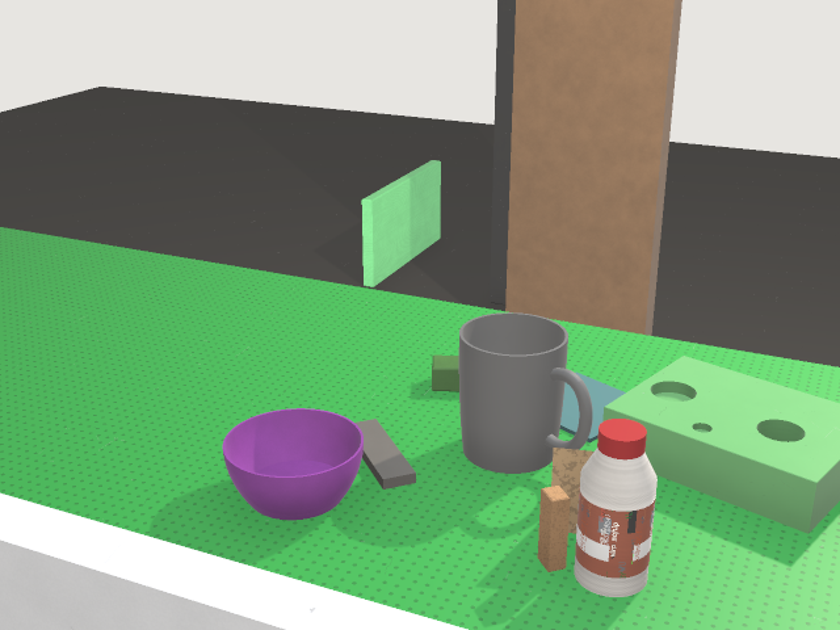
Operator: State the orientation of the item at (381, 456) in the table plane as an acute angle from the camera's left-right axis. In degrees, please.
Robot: 69
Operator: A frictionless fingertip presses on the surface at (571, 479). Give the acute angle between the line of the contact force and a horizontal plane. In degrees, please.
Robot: 0
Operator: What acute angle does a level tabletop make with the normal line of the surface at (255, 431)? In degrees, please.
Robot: 9
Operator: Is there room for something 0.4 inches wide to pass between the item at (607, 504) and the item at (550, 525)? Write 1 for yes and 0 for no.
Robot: 0
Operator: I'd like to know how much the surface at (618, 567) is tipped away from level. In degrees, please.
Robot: 90
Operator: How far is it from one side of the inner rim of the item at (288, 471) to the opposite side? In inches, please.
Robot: 3.9
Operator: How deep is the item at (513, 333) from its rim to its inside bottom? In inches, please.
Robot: 3.8
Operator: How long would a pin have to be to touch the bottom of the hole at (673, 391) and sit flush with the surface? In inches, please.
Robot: 0.4
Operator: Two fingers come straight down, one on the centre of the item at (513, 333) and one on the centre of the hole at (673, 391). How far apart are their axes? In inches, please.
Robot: 5.4
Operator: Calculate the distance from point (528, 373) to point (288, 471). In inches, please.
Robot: 7.9
